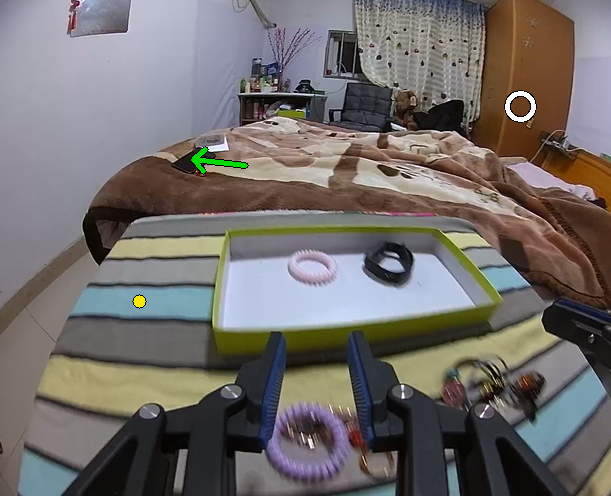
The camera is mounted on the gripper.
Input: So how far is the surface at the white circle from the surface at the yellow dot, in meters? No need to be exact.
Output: Straight line: 2.2 m.
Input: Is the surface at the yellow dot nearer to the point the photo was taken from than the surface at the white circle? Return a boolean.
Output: true
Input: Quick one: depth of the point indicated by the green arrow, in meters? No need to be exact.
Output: Approximately 0.8 m.
